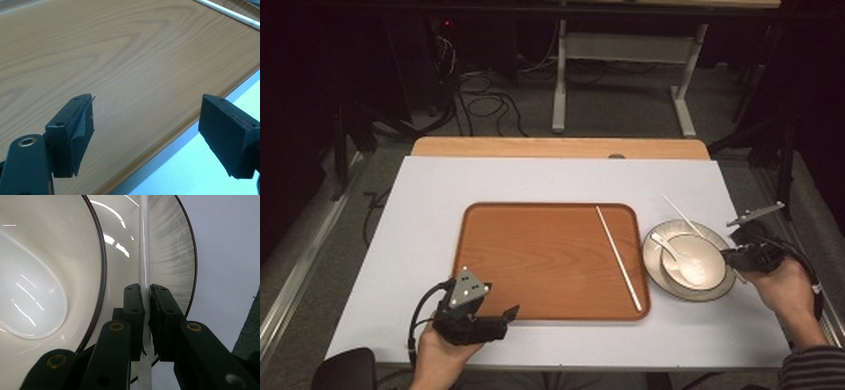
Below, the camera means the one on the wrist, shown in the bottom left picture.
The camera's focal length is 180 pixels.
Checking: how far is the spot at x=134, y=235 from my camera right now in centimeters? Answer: 13.8 centimeters
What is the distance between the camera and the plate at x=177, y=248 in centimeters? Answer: 12.7 centimeters
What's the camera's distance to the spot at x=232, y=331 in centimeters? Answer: 14.8 centimeters
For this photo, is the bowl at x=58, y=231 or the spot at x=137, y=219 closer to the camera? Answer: the bowl at x=58, y=231
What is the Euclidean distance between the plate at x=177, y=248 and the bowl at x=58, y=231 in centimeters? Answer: 8.2 centimeters
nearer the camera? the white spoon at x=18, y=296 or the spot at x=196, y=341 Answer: the spot at x=196, y=341
